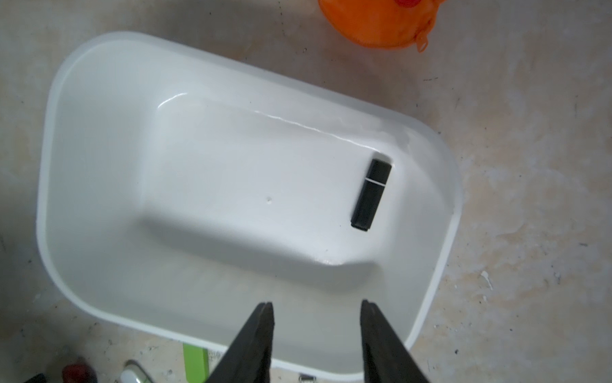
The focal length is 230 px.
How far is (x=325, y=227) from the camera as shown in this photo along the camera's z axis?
20.3cm

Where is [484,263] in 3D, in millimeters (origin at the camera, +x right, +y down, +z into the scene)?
(162, 61, 208)

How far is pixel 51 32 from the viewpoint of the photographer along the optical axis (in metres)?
0.18

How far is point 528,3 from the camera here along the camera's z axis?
0.569 feet

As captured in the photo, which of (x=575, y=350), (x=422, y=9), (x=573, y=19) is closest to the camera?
(x=422, y=9)

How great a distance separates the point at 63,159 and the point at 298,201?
0.16 meters

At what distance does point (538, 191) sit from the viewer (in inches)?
7.73

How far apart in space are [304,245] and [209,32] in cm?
18.2

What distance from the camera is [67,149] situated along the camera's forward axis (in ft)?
0.48

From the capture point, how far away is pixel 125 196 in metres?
0.20

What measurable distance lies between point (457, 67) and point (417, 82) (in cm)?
3.3

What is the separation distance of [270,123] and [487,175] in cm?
19.0

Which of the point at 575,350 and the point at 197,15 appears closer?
the point at 197,15

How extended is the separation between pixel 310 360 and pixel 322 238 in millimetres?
84

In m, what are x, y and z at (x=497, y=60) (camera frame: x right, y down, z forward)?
(0.155, -0.098, 0.181)

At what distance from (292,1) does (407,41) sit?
9.4 cm

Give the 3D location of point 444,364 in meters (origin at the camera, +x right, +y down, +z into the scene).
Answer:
(0.136, 0.157, 0.225)

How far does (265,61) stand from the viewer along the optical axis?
18.4 centimetres

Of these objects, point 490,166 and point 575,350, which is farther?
point 575,350

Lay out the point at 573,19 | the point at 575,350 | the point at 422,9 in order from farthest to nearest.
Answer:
the point at 575,350 → the point at 573,19 → the point at 422,9

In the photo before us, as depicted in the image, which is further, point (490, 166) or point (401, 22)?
point (490, 166)

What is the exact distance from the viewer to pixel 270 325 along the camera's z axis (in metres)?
0.10

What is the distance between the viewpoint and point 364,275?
0.693ft
